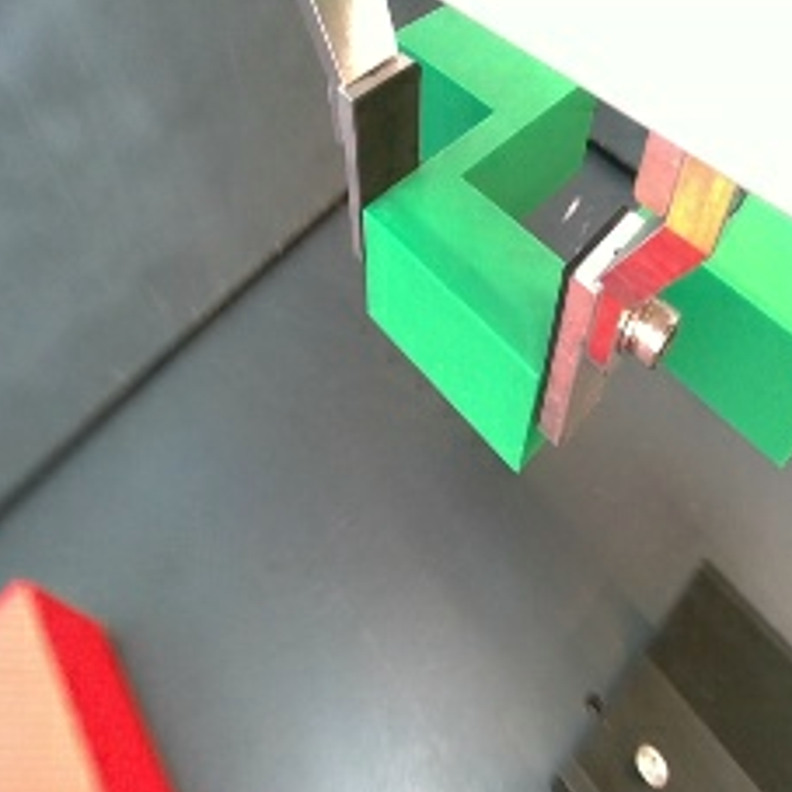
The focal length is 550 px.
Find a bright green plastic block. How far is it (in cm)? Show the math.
Location: (455, 273)
Edge pixels: (369, 222), (552, 251)
Size in pixels = sqrt((552 - 369)^2 + (251 - 222)^2) = 185 px
Real size: about 5.1 cm
Depth = focal length * real size / size in pixels = 550 * 5.1 / 185 = 15.2 cm
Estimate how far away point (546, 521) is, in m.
0.264
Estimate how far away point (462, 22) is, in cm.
21.0
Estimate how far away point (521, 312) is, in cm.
13.9
